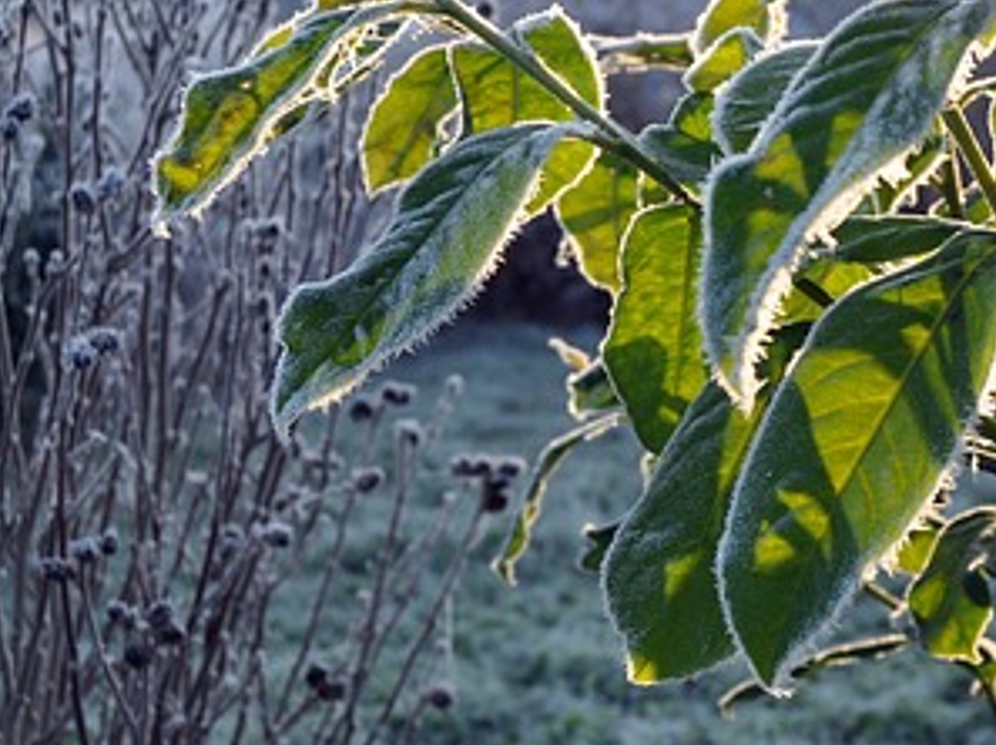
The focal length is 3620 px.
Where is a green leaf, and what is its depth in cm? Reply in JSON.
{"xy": [860, 441], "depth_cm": 99.2}
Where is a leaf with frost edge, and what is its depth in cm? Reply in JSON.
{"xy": [937, 481], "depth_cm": 98.1}
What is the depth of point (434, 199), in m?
1.062
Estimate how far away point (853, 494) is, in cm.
98.9
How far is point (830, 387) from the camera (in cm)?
99.7
